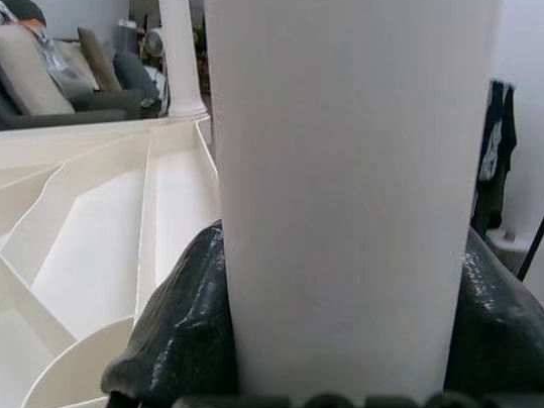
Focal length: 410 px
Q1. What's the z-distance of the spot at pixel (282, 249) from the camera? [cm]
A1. Looks like 5.5 cm.

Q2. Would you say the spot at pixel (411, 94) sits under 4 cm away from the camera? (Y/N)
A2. N

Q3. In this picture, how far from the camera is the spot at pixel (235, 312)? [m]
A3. Maybe 0.062 m.

